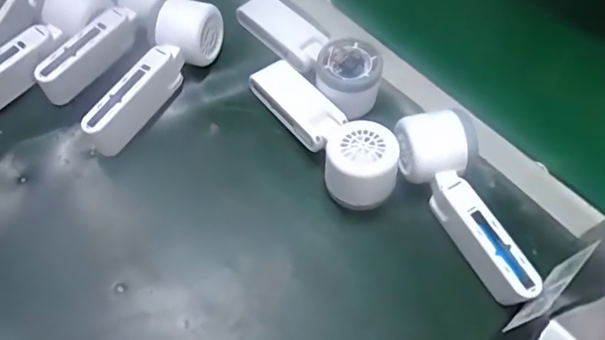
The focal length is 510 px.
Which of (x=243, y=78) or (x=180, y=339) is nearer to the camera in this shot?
(x=180, y=339)

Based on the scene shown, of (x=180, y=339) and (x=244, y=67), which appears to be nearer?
(x=180, y=339)

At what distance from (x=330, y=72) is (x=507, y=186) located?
0.18 m

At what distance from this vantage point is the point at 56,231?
39.0 centimetres

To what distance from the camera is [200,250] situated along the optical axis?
403 mm

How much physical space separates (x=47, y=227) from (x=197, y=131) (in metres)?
0.15

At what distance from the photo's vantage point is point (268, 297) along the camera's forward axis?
0.39m

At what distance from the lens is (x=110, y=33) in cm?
44.9

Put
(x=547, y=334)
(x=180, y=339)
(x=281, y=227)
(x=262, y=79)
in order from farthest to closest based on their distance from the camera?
(x=262, y=79) → (x=281, y=227) → (x=180, y=339) → (x=547, y=334)

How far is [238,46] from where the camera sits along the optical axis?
49.2 cm

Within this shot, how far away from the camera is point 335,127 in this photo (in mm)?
427

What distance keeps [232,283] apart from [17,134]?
23.3 centimetres

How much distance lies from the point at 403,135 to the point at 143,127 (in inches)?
8.88

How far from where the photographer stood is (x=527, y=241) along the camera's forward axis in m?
0.43

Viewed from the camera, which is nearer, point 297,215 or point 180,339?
point 180,339

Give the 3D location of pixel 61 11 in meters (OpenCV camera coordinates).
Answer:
(-0.218, -0.144, 0.441)

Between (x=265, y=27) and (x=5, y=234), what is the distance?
29.2cm

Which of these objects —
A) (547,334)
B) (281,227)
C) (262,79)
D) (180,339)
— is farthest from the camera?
(262,79)

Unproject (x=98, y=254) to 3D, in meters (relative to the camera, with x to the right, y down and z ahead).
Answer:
(-0.160, 0.066, 0.389)

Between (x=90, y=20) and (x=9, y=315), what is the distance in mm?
257

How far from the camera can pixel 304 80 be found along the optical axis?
468 mm

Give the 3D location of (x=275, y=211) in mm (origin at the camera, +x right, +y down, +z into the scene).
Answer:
(-23, 34, 423)

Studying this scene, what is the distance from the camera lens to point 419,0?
0.62 metres
